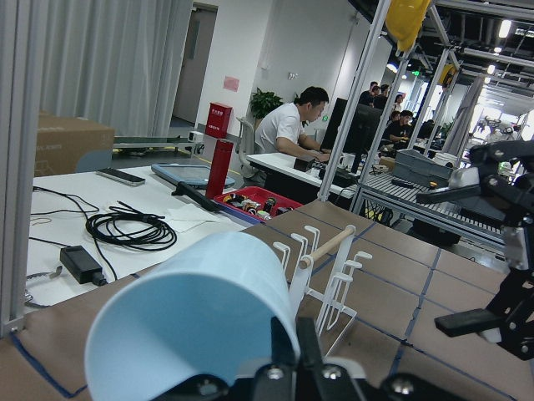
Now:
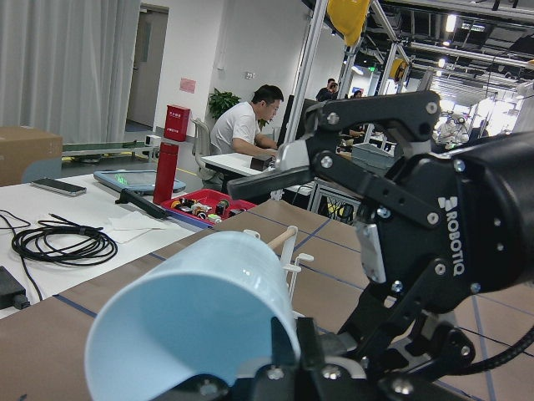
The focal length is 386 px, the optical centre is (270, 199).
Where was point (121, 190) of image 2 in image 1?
[177, 182]
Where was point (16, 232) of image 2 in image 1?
[88, 216]
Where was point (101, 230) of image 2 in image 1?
[163, 219]
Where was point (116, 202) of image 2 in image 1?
[172, 194]
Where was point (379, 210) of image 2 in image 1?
moved
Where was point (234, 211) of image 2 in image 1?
[281, 209]
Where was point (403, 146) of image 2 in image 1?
moved
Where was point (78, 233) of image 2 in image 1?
[141, 220]
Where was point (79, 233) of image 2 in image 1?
[142, 220]
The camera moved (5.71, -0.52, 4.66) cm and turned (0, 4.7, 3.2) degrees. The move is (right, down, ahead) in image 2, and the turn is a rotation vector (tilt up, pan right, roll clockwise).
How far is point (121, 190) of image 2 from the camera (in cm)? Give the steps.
Match in image 1: (177, 182)
Lens distortion: small
Corrected for the turn = (177, 182) rotated by (0, -4.7, -3.2) degrees = (142, 188)
Shift in x = 142 - 121 = 21 px
Pixels from centre = 142 - 270 = -128 px
Depth = (focal length * move right - pixels from centre * move ahead) / shift = (386 * 5.71 - (-128) * 4.66) / 21 = (2204.06 - (-596.48)) / 21 = 2800.54 / 21 = 133.4 cm
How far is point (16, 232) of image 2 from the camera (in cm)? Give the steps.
Match in image 1: (88, 216)
Lens distortion: small
Corrected for the turn = (88, 216) rotated by (0, -4.7, -3.2) degrees = (49, 228)
Shift in x = 49 - 16 = 33 px
Pixels from centre = 49 - 270 = -221 px
Depth = (focal length * move right - pixels from centre * move ahead) / shift = (386 * 5.71 - (-221) * 4.66) / 33 = (2204.06 - (-1029.86)) / 33 = 3233.92 / 33 = 98.0 cm
